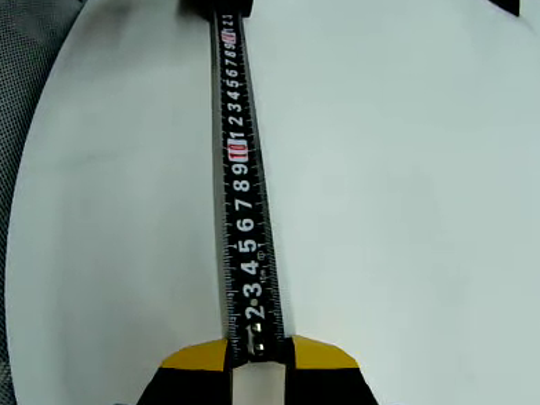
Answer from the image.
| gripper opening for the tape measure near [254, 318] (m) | 0.02 |
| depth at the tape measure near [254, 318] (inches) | 4 |
